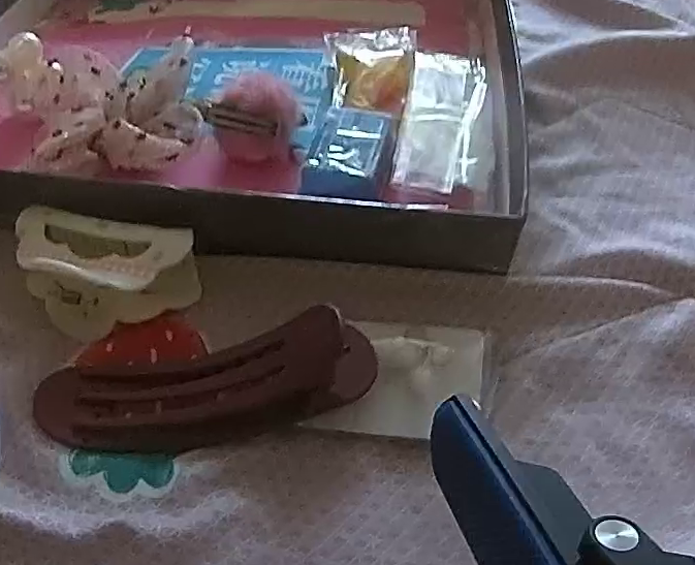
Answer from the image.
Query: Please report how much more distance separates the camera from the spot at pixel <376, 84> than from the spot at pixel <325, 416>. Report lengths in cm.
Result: 9.1 cm
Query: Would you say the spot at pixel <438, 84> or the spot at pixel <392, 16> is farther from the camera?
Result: the spot at pixel <392, 16>
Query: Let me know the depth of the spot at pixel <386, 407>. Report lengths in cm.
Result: 19.7 cm
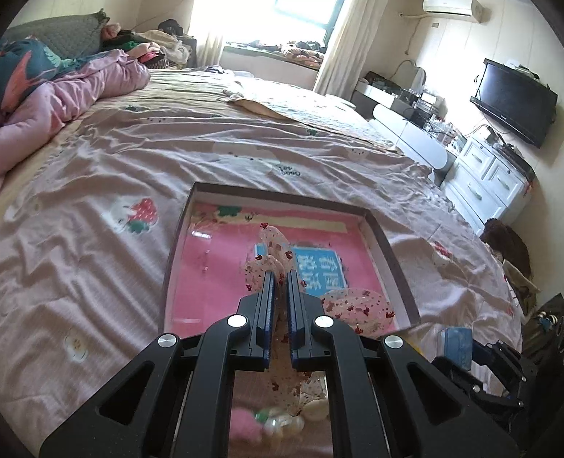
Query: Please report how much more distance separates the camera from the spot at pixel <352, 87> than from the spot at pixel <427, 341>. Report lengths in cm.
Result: 210.4 cm
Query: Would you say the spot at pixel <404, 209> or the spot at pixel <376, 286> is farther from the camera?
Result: the spot at pixel <404, 209>
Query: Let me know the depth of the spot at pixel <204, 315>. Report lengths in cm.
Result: 21.3 cm
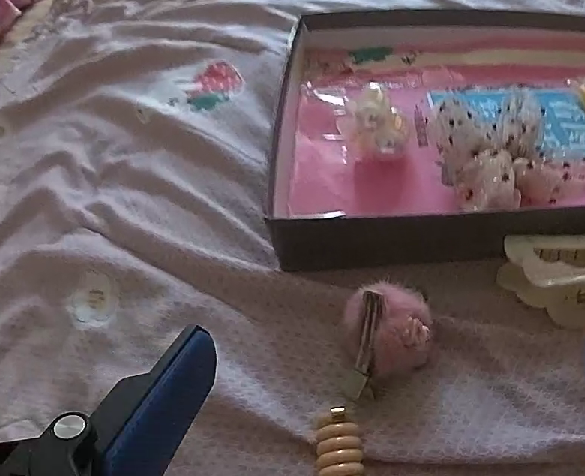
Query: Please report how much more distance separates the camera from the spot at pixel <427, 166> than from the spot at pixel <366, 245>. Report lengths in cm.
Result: 5.2 cm
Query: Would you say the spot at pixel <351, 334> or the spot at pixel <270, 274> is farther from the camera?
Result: the spot at pixel <270, 274>
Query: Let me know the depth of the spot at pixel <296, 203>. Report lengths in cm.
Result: 26.5 cm
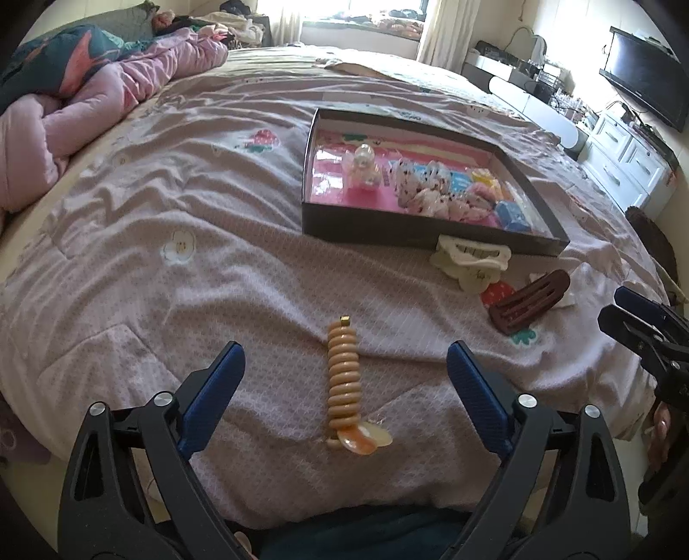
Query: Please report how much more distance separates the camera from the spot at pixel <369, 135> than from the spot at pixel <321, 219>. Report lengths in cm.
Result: 15.2 cm
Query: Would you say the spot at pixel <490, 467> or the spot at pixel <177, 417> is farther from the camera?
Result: the spot at pixel <490, 467>
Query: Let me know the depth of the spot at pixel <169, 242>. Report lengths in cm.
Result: 18.5 cm
